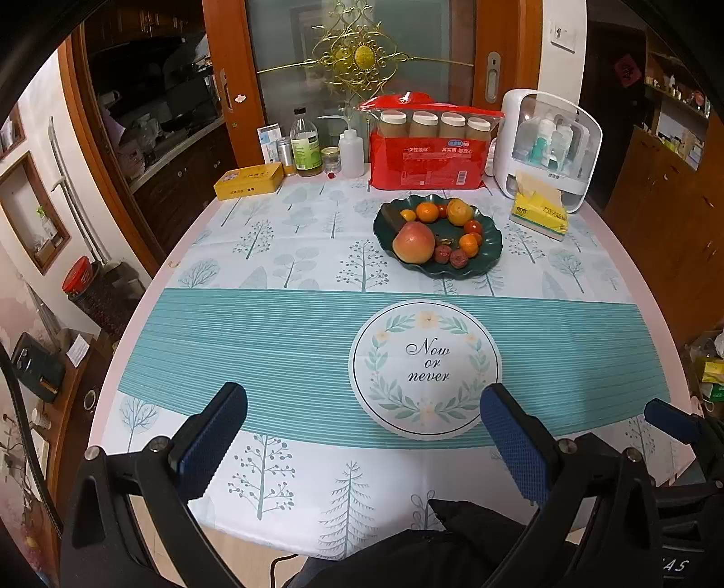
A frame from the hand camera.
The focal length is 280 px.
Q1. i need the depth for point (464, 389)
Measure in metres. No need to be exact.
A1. 0.32 metres

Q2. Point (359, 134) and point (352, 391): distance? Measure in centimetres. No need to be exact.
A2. 70 centimetres

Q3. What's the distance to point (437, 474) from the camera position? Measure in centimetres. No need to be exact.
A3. 26 centimetres

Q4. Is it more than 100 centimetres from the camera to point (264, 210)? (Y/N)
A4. N

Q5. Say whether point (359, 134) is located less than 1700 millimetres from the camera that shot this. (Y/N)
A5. Y

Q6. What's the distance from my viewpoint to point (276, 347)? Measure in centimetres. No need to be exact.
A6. 37 centimetres

